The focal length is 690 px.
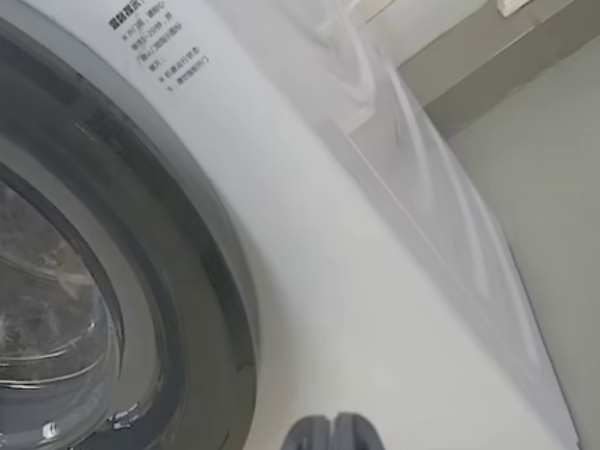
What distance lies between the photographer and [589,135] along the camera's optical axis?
907 millimetres

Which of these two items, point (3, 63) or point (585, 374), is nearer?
point (3, 63)

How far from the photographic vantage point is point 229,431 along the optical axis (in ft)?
1.446

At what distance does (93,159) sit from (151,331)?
0.124m

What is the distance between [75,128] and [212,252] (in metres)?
0.091

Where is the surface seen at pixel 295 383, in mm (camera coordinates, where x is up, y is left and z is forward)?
(-111, 3, 471)

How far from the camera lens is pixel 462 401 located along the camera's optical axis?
476 millimetres

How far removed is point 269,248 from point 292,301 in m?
0.043

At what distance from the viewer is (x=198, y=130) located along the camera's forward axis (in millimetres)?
375

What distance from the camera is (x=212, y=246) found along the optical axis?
36.5 cm

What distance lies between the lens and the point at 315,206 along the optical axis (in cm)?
39.4

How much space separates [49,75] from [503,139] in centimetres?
84.2

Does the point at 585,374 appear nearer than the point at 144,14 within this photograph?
No

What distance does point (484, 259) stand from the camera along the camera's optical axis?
59.0cm

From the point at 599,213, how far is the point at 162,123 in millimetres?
597

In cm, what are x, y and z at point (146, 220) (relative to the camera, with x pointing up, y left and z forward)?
(0.2, 7.8, 35.3)

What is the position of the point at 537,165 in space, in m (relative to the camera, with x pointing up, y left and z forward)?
(0.078, -0.317, 0.933)

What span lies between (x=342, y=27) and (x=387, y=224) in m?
0.243

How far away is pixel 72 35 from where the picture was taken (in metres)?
0.352

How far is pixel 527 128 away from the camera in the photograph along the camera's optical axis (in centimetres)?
102.9
